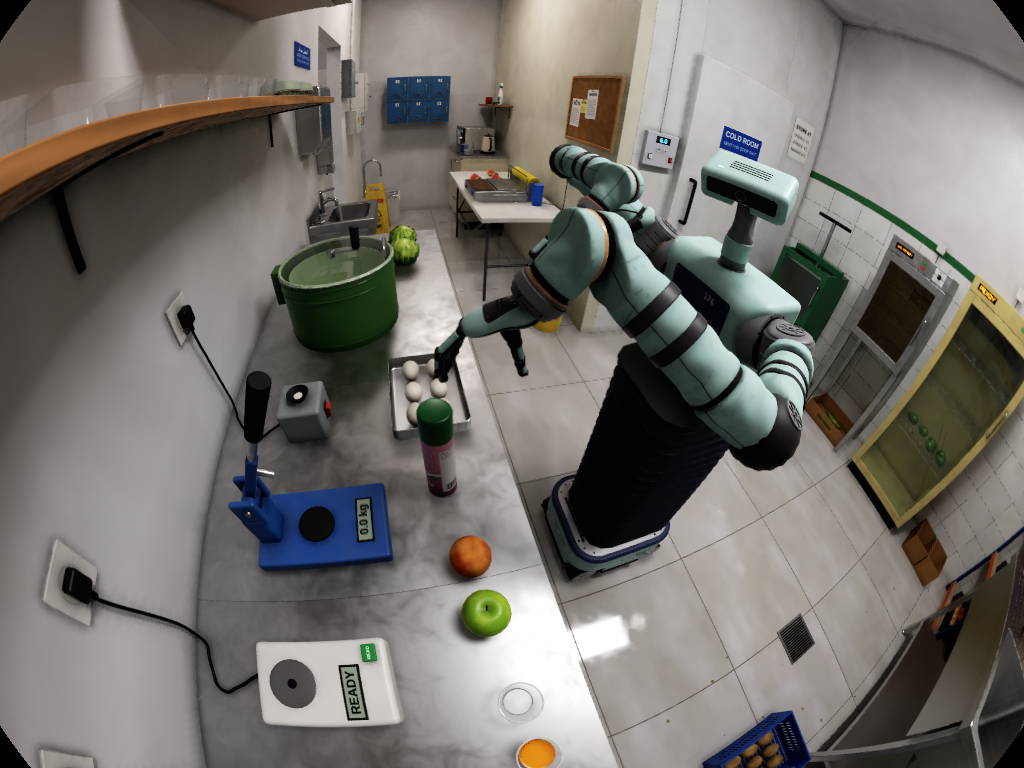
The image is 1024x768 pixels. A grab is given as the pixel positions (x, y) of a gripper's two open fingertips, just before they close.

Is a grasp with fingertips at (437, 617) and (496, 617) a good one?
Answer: No

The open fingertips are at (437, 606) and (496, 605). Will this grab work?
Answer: No

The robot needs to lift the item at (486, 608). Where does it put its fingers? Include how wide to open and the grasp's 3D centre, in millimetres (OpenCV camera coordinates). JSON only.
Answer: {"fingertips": [[456, 610], [516, 617]], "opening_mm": 90, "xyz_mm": [-38, 342, 478]}

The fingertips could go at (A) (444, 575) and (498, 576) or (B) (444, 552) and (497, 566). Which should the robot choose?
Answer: B

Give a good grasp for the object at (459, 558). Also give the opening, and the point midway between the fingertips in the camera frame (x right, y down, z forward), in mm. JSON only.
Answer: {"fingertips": [[444, 559], [497, 558]], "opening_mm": 85, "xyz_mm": [-66, 283, 551]}

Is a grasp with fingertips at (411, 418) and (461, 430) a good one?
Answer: Yes

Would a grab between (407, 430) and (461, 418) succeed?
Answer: Yes

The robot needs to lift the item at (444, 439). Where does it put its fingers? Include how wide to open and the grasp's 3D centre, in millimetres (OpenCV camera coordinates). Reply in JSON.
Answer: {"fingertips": [[411, 427], [459, 422]], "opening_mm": 74, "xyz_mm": [-118, 63, 560]}

